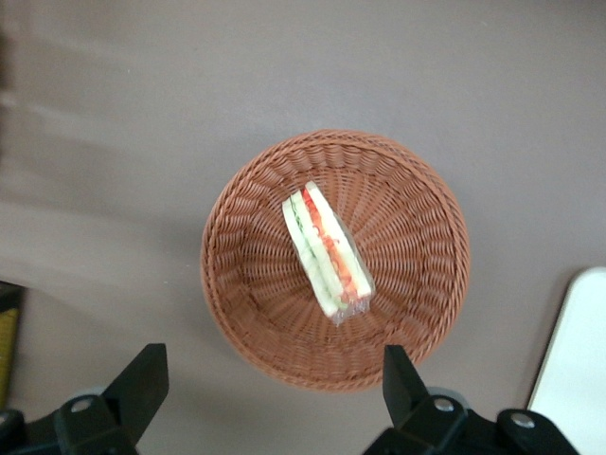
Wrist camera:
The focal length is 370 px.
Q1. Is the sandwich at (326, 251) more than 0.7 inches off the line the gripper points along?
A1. yes

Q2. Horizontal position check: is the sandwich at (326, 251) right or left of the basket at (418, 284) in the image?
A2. left

